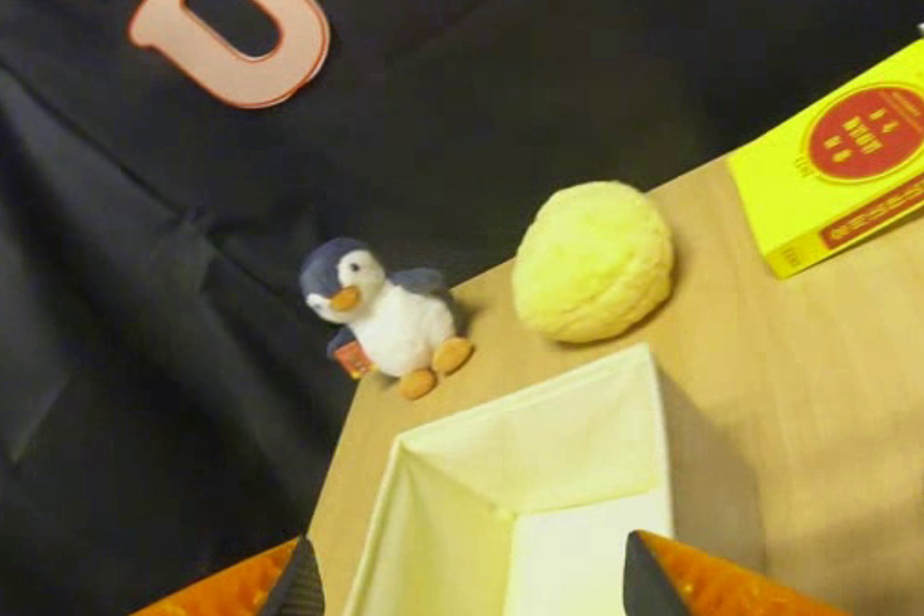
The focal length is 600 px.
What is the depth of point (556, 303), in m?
0.543
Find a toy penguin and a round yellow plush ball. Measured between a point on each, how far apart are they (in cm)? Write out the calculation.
Toy penguin: at (391, 312), depth: about 70.9 cm
Round yellow plush ball: at (594, 253), depth: about 51.8 cm
Offset in the image plane: about 21.1 cm
Depth offset = 70.9 - 51.8 = 19.1 cm
Straight-line distance = sqrt(offset in the image plane^2 + depth offset^2) = sqrt(21.1^2 + 19.1^2) = 28.5 cm
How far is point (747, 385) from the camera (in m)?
0.431
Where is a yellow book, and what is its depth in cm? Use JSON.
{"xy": [921, 125], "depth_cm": 37.7}
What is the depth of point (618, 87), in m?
0.705
